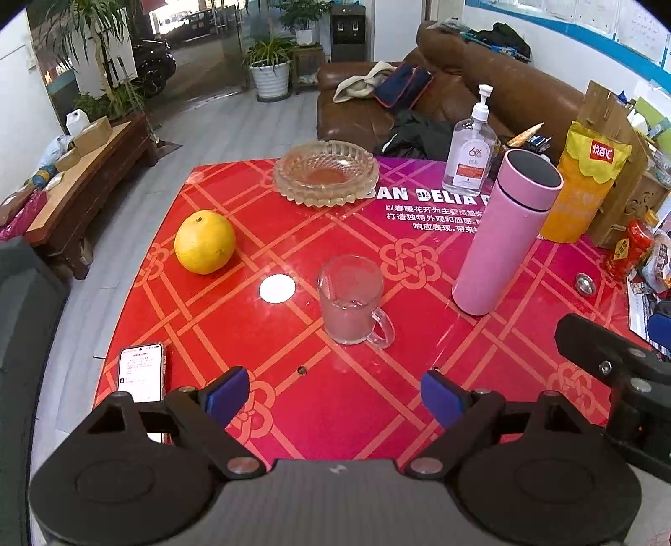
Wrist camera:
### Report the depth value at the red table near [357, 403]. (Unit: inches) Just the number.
13.7

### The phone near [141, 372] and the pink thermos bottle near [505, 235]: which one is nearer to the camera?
pink thermos bottle

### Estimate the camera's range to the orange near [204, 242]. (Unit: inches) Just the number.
15.9

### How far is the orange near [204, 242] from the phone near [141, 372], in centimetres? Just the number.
19.9

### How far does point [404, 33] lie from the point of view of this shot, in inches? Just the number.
80.4

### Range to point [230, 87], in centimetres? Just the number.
291.7

